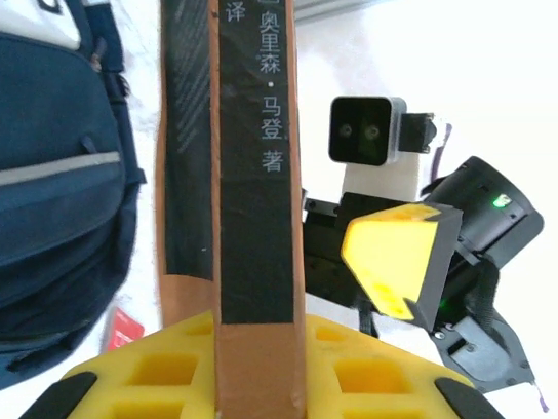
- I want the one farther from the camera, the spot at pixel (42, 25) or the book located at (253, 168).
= spot at pixel (42, 25)
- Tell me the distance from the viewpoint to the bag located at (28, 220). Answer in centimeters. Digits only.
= 27.8
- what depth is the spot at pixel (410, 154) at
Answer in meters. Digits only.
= 0.237
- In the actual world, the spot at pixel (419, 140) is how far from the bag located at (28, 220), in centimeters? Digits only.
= 26.8
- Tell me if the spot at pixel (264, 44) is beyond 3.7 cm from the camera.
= Yes
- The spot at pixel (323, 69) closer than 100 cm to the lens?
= Yes
